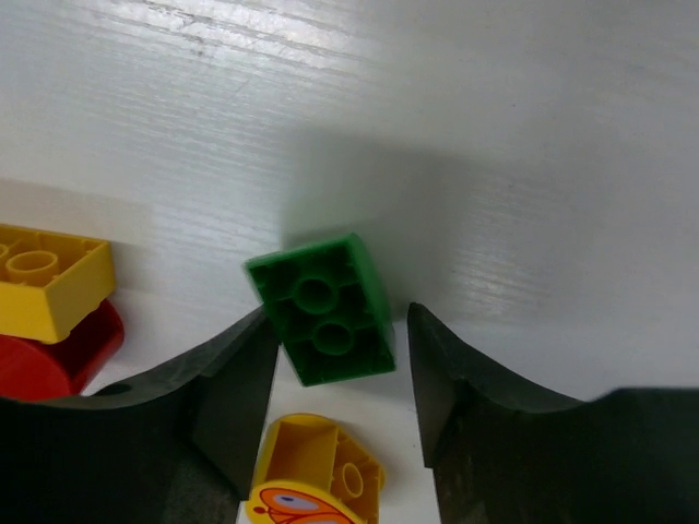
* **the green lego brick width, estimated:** 37 mm
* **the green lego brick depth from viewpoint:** 126 mm
